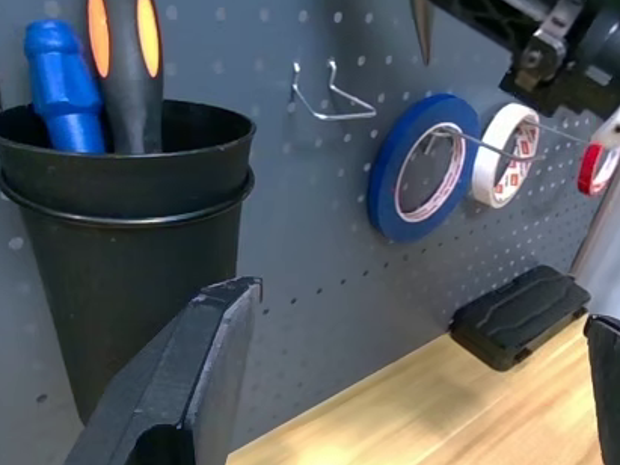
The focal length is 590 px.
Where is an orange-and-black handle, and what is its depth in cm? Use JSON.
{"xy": [124, 46], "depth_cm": 21.3}
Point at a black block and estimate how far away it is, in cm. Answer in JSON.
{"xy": [521, 311], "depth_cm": 66.0}
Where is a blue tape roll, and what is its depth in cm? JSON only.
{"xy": [426, 169], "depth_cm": 44.5}
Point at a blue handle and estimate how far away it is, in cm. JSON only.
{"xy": [61, 83], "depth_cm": 20.8}
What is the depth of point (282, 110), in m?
0.324
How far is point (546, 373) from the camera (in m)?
0.623
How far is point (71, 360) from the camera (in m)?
0.235
